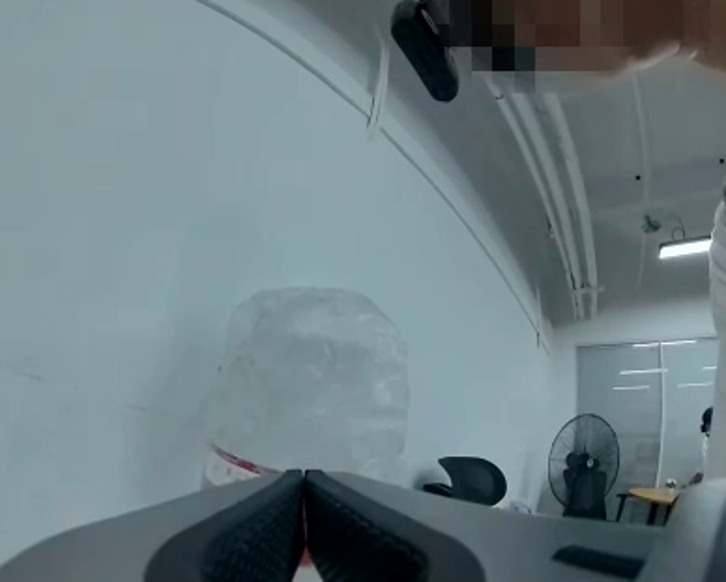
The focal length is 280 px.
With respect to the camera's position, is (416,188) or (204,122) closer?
(204,122)

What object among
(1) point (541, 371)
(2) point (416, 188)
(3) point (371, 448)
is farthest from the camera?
(1) point (541, 371)

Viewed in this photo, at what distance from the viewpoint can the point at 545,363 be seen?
8.899ft

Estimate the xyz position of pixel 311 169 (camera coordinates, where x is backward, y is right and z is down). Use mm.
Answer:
(-655, -114, -293)

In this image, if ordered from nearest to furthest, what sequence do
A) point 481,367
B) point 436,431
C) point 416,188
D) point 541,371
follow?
point 436,431 < point 416,188 < point 481,367 < point 541,371

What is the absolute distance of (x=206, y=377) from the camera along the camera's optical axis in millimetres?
373

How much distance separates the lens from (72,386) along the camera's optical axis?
0.748 feet

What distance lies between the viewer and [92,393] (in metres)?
0.25

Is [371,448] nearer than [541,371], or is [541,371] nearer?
[371,448]

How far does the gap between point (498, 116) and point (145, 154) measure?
207.8 cm

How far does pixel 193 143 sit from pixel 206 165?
2.08 inches

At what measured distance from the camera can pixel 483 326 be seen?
1.33 metres

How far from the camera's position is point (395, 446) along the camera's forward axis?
29.1 centimetres

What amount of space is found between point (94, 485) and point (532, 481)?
9.640 ft

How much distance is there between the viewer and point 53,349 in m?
0.22

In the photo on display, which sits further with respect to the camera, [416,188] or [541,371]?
[541,371]

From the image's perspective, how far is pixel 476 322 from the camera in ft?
4.11

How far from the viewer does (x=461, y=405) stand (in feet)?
3.36

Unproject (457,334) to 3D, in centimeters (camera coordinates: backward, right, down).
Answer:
(-107.5, 36.2, 15.7)

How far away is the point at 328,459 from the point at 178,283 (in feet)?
1.11

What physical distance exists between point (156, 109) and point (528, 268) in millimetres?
2807

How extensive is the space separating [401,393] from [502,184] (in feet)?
7.23

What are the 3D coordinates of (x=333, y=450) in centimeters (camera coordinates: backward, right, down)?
(-23.1, -2.2, 14.4)
